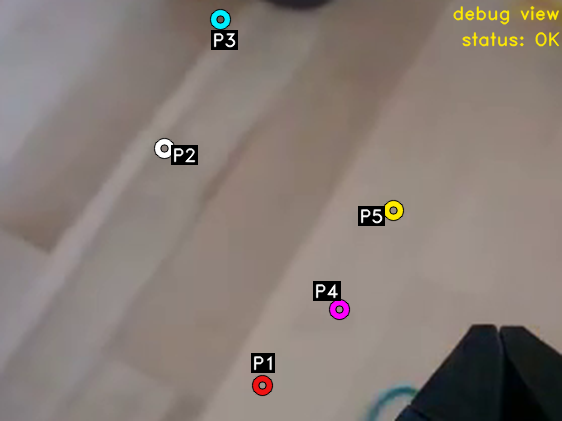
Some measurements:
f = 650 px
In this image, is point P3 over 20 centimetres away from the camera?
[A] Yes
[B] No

[A]

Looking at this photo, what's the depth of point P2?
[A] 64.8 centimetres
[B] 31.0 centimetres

[B]

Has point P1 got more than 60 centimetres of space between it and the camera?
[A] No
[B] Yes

[A]

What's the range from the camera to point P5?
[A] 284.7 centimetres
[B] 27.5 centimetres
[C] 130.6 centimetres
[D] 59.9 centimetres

[B]

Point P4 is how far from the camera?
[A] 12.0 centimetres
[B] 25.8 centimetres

[B]

